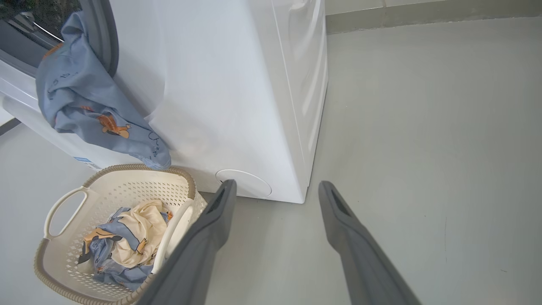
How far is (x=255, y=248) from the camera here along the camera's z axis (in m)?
0.390

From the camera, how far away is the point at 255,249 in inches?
15.34

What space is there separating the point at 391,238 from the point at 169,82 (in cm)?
39.2

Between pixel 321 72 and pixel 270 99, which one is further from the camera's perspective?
pixel 321 72

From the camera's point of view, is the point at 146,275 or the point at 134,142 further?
the point at 146,275

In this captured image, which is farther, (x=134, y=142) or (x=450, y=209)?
(x=450, y=209)

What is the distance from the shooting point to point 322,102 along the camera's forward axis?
522 mm

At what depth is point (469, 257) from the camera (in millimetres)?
292

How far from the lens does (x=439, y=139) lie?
421 mm

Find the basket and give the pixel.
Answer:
(127, 190)

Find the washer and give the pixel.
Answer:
[237, 84]

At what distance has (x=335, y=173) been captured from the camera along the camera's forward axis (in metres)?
0.440

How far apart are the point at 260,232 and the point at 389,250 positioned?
0.223 meters

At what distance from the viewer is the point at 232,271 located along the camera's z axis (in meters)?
0.376

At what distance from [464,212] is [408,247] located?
113mm

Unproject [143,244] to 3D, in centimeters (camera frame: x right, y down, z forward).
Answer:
(-25.4, 18.7, 40.9)

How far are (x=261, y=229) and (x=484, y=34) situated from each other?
32.29 inches

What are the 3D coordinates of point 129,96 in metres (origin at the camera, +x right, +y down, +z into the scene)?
(-0.197, -0.076, 0.287)

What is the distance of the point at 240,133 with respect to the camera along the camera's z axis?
26.8 cm
